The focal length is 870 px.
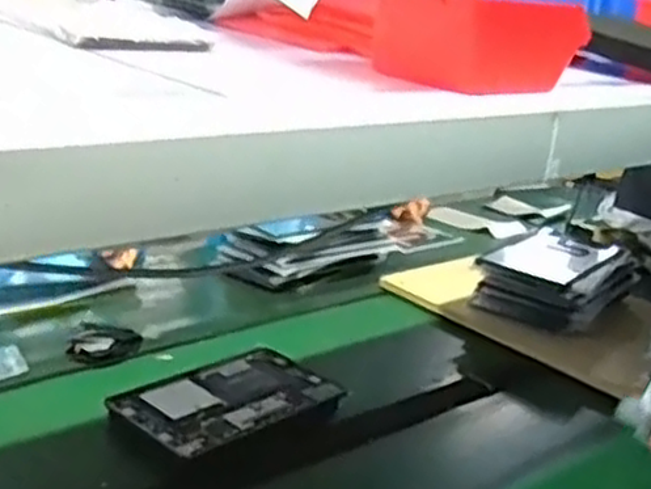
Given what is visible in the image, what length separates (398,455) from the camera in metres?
1.056

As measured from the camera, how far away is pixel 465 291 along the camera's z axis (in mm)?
1426

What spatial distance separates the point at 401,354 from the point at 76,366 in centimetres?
46.3

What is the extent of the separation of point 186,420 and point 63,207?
0.684m

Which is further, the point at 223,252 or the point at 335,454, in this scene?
the point at 223,252

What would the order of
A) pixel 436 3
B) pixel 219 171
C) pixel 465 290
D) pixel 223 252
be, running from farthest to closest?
pixel 223 252 > pixel 465 290 > pixel 436 3 > pixel 219 171

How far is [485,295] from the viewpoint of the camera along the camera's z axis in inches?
55.52

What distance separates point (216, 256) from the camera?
1580 mm

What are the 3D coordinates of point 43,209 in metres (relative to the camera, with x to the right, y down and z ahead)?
(-0.118, -0.015, 0.370)

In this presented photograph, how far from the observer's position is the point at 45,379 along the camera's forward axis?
1095mm

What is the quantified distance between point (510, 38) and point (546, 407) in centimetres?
69.3

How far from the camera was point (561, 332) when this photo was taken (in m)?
1.348

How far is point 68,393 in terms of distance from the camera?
107.6 centimetres

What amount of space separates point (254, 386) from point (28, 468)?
0.952 feet

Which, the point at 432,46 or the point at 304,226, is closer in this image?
the point at 432,46

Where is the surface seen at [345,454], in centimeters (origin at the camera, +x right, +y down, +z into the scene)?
(2.3, 25.1, 102.8)

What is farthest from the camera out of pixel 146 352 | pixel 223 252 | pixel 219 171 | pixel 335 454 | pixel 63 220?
pixel 223 252

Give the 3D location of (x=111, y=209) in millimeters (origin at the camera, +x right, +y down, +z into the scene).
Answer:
(-94, -15, 390)

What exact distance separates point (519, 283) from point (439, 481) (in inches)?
17.54

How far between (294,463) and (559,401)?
1.384 ft

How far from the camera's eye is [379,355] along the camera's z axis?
50.77 inches

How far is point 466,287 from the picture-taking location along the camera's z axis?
56.13 inches
